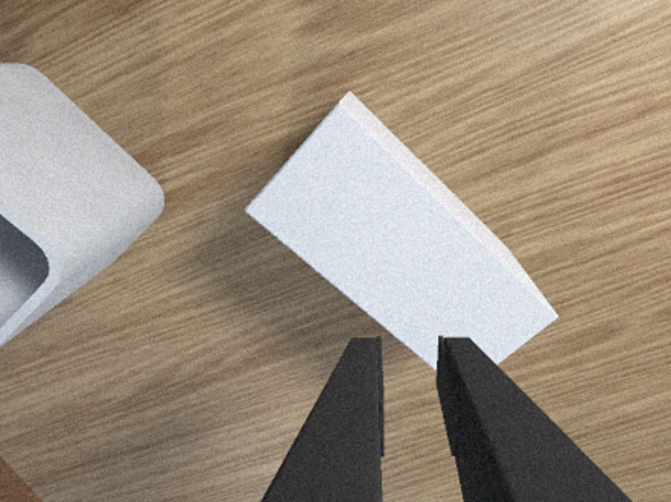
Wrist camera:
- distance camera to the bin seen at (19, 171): 18.2 cm.
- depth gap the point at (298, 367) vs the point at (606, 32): 8.4 cm.
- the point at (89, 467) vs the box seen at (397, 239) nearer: The box seen at (397, 239).
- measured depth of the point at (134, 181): 23.6 cm.
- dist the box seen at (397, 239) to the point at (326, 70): 10.4 cm.
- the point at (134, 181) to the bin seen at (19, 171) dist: 5.8 cm.
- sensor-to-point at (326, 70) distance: 22.5 cm.
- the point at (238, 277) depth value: 27.1 cm.
